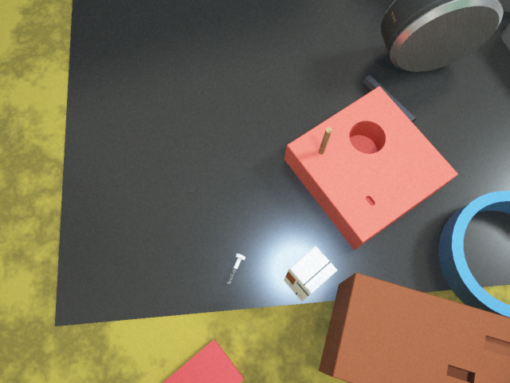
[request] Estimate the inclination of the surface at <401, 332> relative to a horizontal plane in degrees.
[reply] 0°.
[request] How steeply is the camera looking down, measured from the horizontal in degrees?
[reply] 71°.
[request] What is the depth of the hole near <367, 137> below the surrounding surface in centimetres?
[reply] 2.5 centimeters.
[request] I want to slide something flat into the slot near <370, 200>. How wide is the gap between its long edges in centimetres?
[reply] 0.4 centimeters.
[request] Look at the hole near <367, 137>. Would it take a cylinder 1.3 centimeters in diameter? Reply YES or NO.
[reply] YES.
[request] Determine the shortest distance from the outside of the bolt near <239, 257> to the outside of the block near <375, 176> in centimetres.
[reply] 7.1 centimeters.
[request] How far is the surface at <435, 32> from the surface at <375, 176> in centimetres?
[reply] 11.8 centimeters.
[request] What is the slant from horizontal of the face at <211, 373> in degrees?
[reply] 0°.
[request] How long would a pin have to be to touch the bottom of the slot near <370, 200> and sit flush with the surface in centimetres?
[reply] 0.4 centimeters.
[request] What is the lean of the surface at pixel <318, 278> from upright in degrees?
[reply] 89°.
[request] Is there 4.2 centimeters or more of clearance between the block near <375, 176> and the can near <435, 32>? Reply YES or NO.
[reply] NO.
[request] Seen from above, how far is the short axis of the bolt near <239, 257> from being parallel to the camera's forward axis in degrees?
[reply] 66°.
